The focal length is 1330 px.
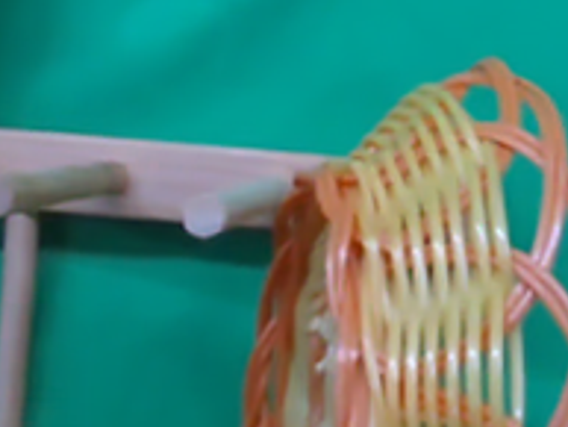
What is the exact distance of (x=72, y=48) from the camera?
0.381m

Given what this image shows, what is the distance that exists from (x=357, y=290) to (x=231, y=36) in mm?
194

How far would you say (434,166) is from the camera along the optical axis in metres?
0.202

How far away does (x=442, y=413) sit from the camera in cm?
18.3

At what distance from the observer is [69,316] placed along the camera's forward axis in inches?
15.32

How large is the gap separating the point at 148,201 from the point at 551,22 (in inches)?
4.83

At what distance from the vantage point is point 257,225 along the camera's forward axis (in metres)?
0.372

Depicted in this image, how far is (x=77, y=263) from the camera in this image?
38.8 cm

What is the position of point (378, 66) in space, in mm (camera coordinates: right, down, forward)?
(26, -41, 374)

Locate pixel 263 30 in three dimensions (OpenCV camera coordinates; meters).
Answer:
(-0.006, -0.051, 0.376)

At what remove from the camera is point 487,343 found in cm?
18.5

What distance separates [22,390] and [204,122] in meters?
0.091

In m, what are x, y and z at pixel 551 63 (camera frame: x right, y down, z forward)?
(0.075, -0.042, 0.368)

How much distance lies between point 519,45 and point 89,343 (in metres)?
0.148

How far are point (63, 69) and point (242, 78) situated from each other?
5.0 centimetres

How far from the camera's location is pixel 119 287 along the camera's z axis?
1.269ft

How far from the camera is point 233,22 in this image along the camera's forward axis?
377 millimetres
